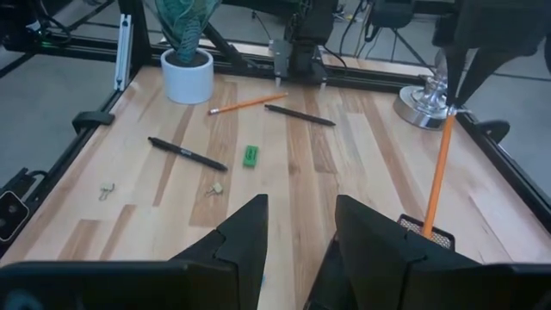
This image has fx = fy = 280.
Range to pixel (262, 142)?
Around 19.4 inches.
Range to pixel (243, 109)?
Around 21.9 inches.
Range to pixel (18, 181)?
Around 12.8 inches.
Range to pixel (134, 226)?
Around 13.6 inches.
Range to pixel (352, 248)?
Around 3.5 inches.
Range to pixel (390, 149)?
Around 20.7 inches.
